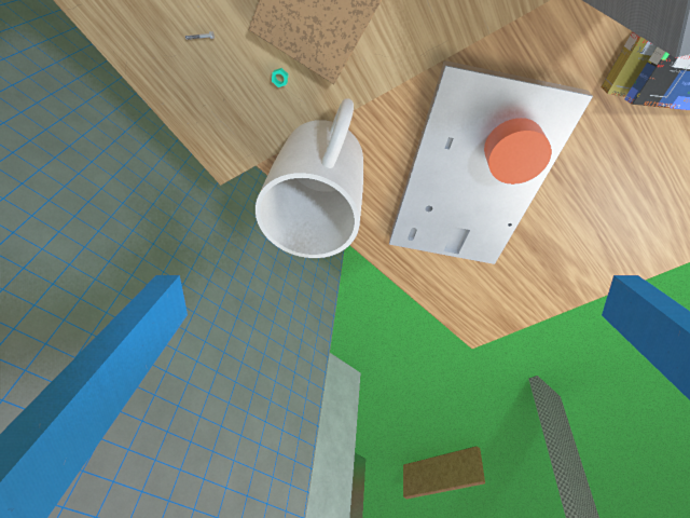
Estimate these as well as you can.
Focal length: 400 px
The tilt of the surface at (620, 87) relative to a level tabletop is 0 deg.
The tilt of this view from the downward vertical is 43 deg.
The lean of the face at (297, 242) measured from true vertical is 0 deg.
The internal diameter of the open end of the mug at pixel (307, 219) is 77 millimeters.
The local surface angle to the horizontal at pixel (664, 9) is 90 deg.
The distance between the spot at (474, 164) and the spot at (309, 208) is 162 millimeters.
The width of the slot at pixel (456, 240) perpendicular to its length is 18 millimeters.
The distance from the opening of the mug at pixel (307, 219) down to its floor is 95 millimeters.
